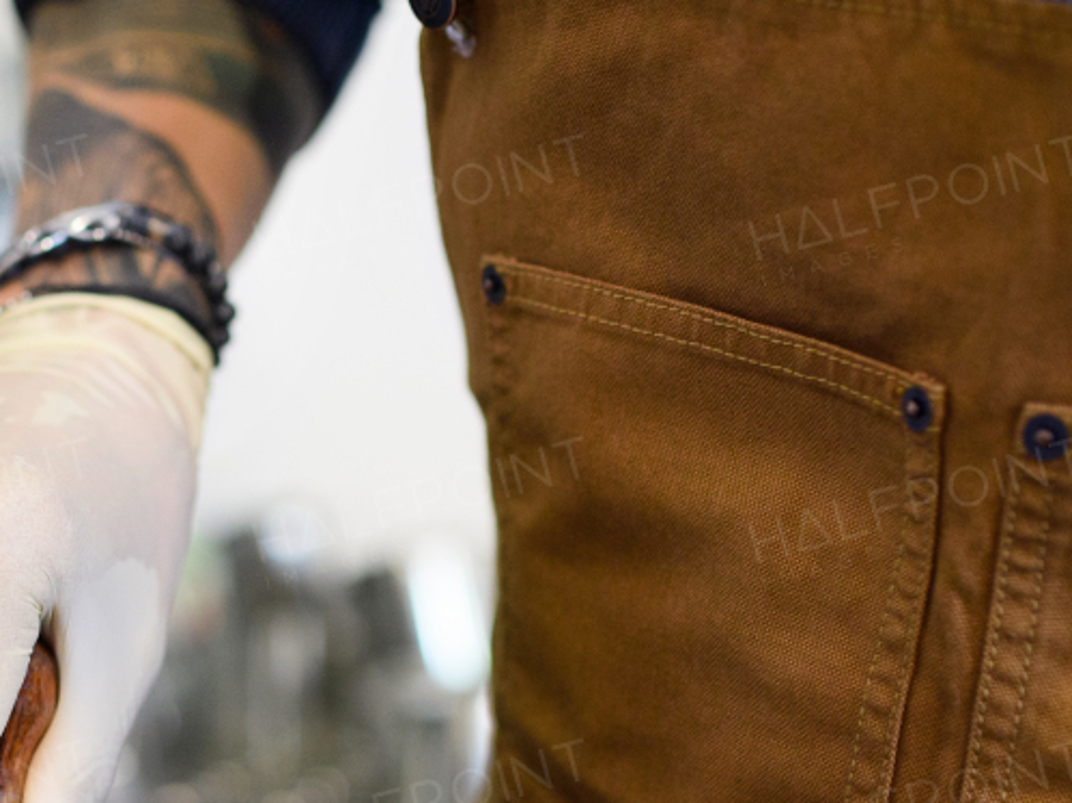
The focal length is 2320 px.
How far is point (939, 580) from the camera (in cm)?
59.3
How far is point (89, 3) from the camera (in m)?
0.781
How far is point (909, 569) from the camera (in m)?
0.595
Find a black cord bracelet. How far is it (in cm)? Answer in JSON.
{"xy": [121, 235], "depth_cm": 74.0}
